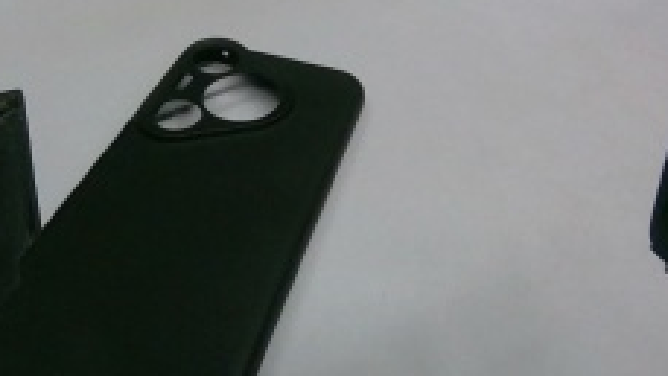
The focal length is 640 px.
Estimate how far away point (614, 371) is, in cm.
17.1
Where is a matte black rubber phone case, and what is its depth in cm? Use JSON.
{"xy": [129, 342], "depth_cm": 16.4}
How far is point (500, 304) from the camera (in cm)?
18.6
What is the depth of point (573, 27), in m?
0.302
